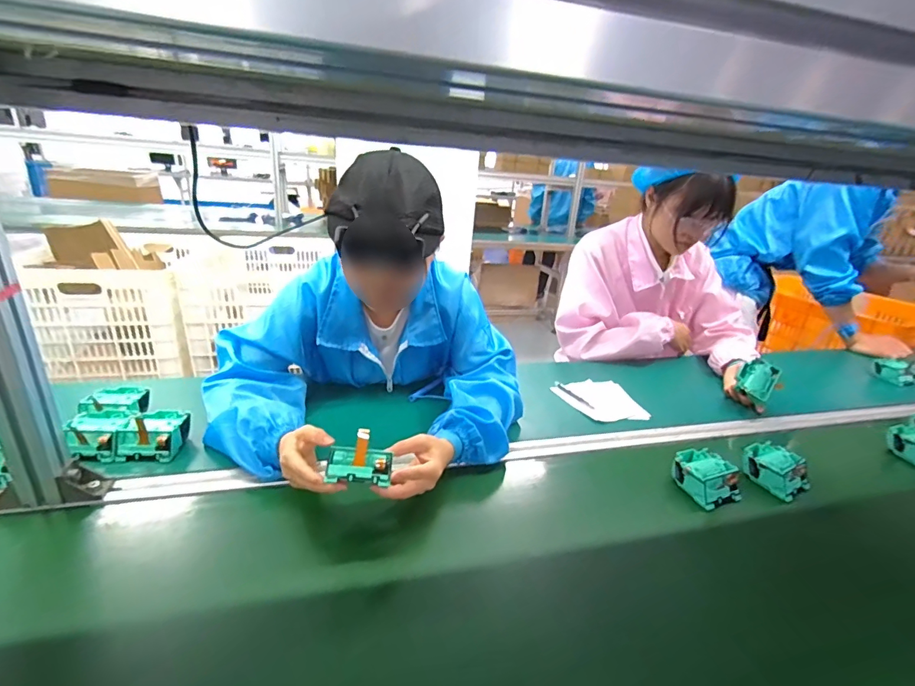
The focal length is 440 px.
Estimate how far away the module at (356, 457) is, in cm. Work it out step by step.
Edges: (328, 457), (393, 457)
Actual size ~ 7.5 cm
Size in the image = 393 - 328 = 65 px
Depth = focal length * actual size / size in the image = 440 * 7.5 / 65 = 50.8 cm
